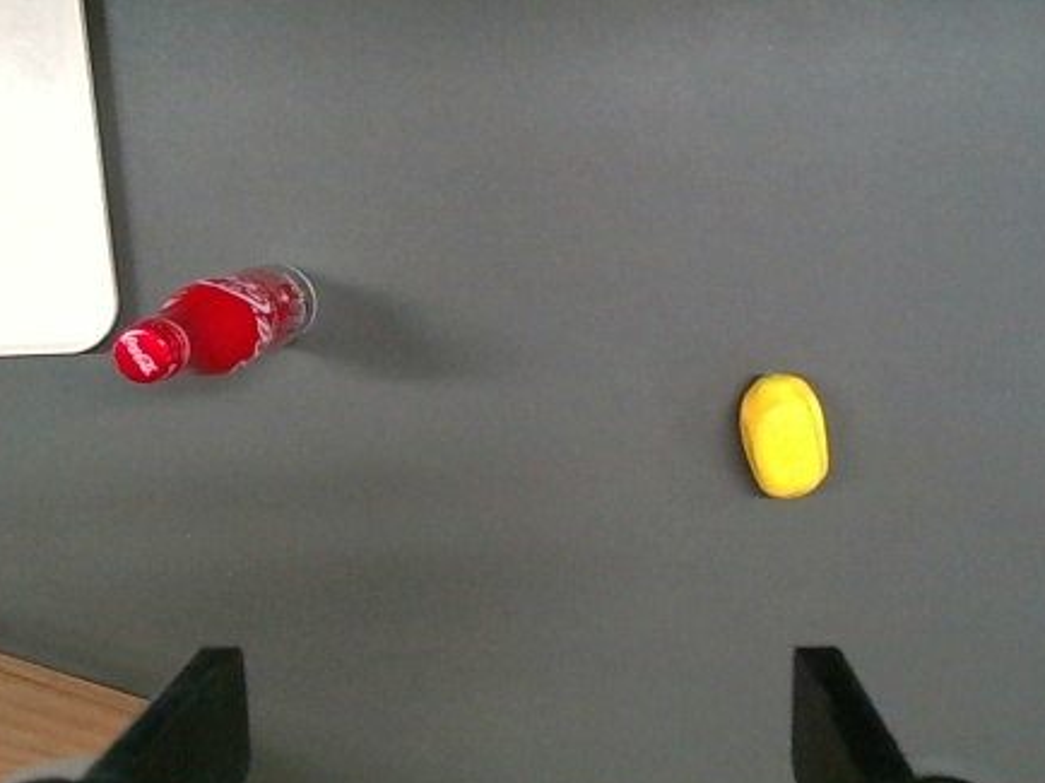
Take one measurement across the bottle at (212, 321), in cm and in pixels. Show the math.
True size ≈ 5.0 cm
Opposite edges: (193, 283), (236, 366)
Size in pixels = √((236 − 193)² + (366 − 283)²) = 93 px
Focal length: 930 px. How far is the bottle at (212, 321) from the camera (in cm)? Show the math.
Depth = focal length × true size ÷ size in pixels = 930 × 5.0 ÷ 93 = 50.0 cm
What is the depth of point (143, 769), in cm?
10.8
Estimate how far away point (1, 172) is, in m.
0.59
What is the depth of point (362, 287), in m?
0.60
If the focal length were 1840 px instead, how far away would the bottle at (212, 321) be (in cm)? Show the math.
Depth = focal length × true size ÷ size in pixels = 1840 × 5.0 ÷ 93 = 98.9 cm
